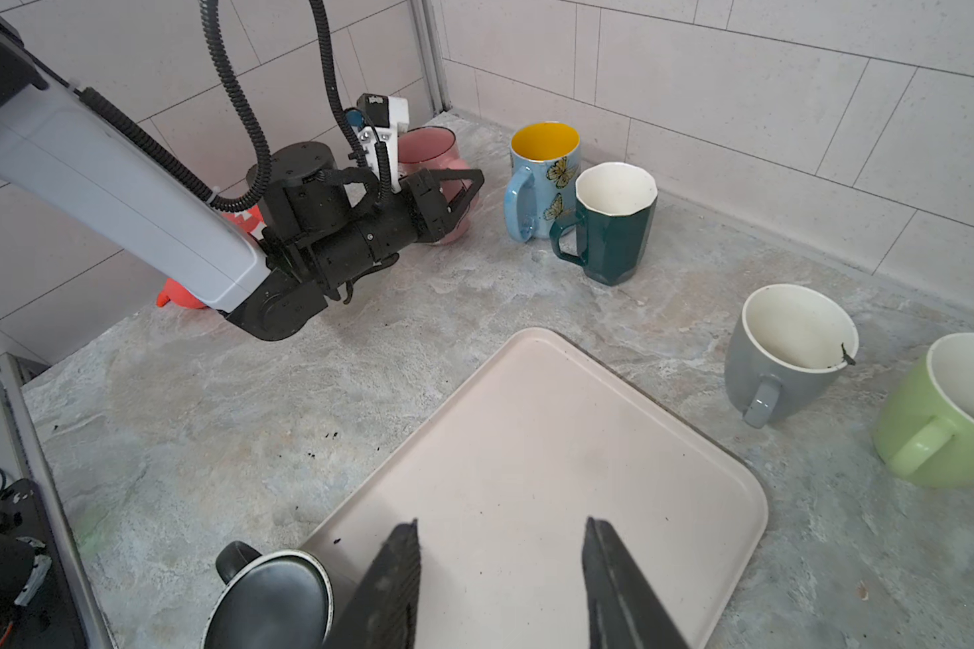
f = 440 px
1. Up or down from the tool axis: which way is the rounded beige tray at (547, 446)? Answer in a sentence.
In the end effector's frame, the vertical direction toward the rounded beige tray at (547, 446) is down.
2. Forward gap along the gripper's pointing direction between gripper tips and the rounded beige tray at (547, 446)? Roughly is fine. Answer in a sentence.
The along-axis distance from the fingertips to the rounded beige tray at (547, 446) works out to 0.25 meters.
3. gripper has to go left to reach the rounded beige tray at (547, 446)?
No
